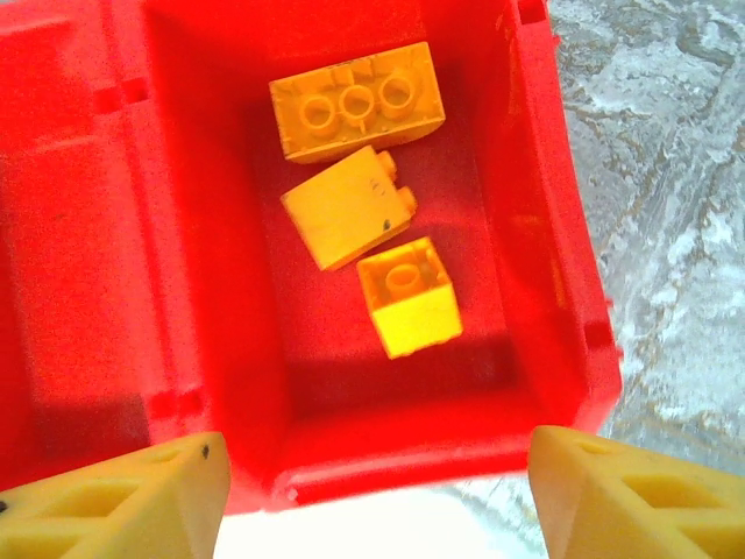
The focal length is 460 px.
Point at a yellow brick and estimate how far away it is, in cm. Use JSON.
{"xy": [350, 209], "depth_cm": 16.8}
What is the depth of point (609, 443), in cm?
8.1
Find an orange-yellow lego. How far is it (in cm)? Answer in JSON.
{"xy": [378, 101], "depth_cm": 17.6}
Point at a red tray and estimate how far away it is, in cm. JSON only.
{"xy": [169, 309], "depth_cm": 12.6}
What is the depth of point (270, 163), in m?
0.201
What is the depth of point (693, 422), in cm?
19.4
